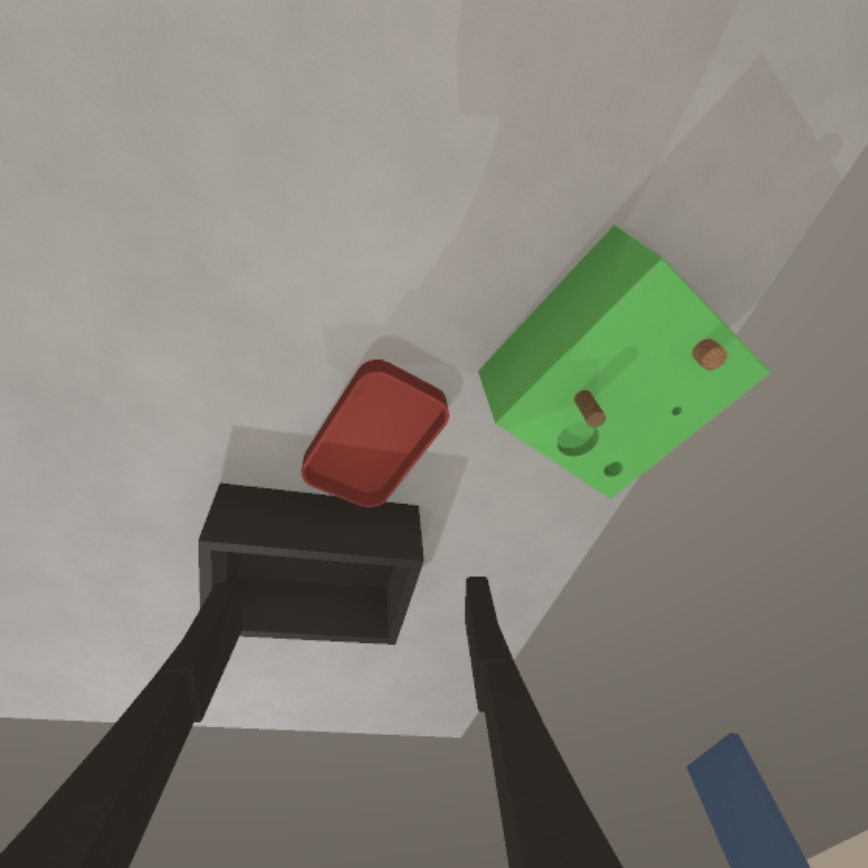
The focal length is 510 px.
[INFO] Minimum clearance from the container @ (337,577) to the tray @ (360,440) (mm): 6
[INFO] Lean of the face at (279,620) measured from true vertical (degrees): 0
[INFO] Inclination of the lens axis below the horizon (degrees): 54
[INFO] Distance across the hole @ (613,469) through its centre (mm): 11
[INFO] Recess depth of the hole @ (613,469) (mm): 9
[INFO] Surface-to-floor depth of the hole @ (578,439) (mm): 7
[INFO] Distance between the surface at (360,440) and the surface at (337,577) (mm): 130
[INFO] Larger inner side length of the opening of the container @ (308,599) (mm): 122
